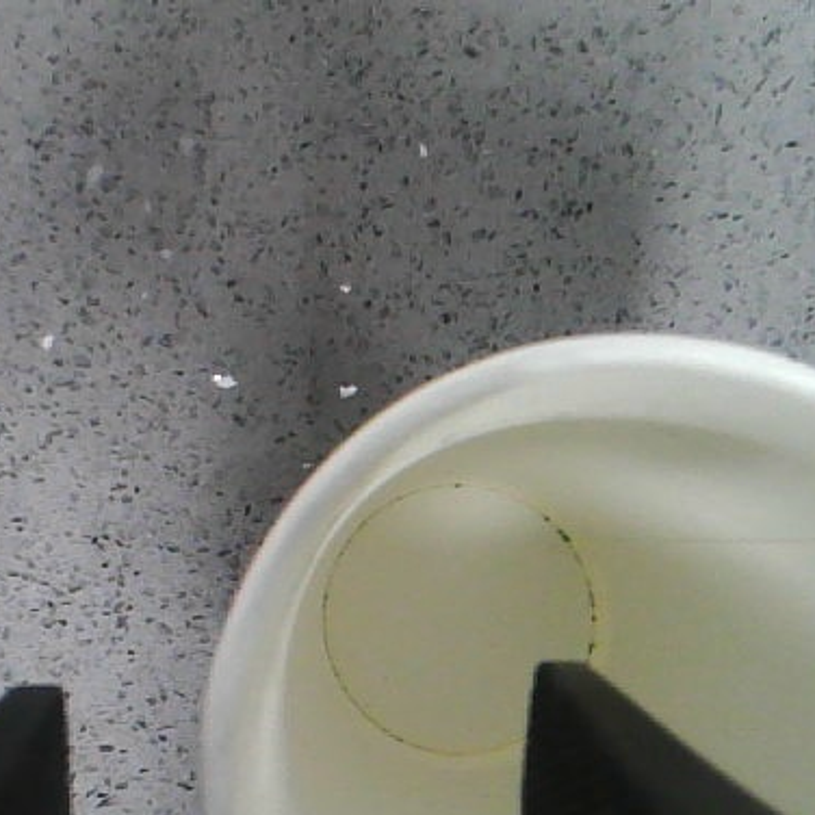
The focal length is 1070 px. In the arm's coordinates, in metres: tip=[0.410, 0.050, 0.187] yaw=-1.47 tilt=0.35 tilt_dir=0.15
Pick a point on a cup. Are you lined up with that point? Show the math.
Cup: pixel (709, 521)
Spot straight below the gripper: (296, 736)
Offset right in the picture ~ 0.061 m
Offset up in the picture ~ 0.022 m
Picture right, in the arm's axes = (cos(yaw), sin(yaw)) = (cos(-1.47), sin(-1.47)) = (0.101, -0.995)
Picture up, in the arm's axes = (-sin(yaw), cos(yaw)) = (0.995, 0.101)
Move = offset right * picture right + offset up * picture up = 0.061 * (0.101, -0.995) + 0.022 * (0.995, 0.101) = (0.028, -0.058) m
Target = tip + move = (0.410, 0.050) + (0.028, -0.058) = (0.438, -0.008) m
Distance to move = sqrt(0.028**2 + (-0.058)**2) = 0.064 m
Lined up (within 0.02 m)? 0.064 >= 0.02, so no
